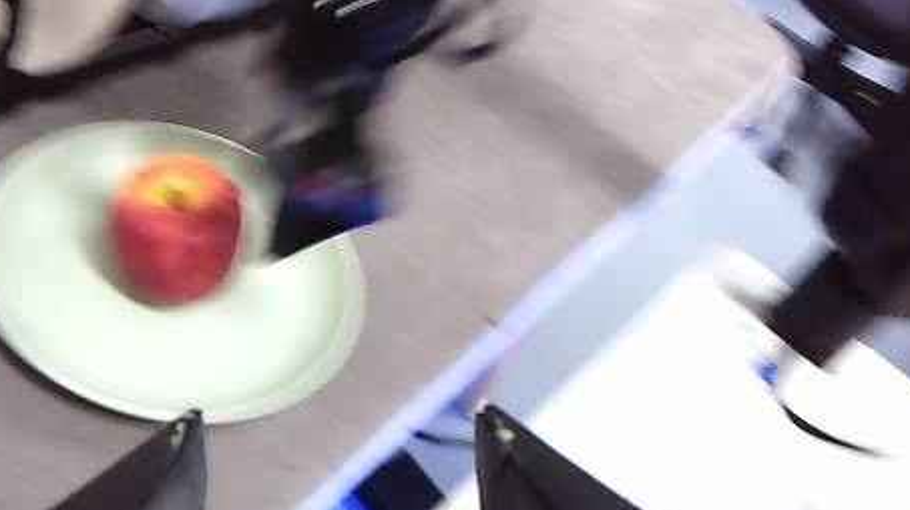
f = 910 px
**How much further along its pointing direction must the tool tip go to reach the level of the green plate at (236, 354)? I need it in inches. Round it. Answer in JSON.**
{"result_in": 12}

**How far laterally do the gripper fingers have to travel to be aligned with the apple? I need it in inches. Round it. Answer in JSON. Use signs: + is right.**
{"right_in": -3}

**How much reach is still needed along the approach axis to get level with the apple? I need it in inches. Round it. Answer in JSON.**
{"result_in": 12}

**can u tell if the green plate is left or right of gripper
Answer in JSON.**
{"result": "left"}

